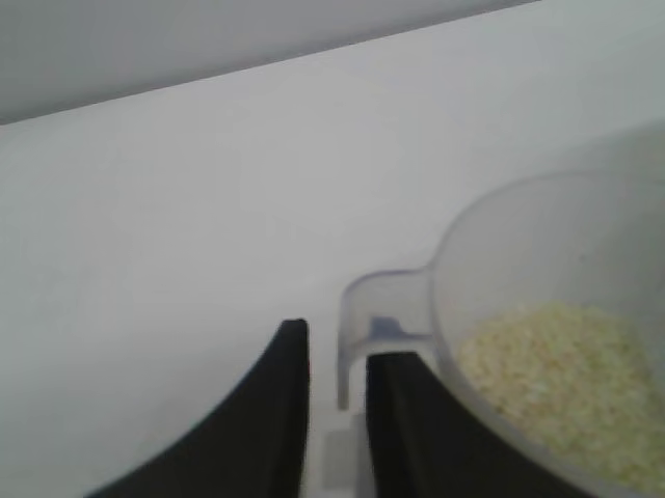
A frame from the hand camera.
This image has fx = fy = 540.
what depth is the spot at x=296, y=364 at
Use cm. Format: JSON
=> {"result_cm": 9.7}
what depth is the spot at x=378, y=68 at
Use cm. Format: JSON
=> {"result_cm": 32.3}
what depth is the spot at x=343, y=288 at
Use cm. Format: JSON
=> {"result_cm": 19.8}
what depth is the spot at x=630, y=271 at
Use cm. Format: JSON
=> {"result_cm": 19.6}
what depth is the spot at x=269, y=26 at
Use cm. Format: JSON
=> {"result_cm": 34.7}
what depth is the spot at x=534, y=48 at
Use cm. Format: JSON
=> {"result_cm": 32.9}
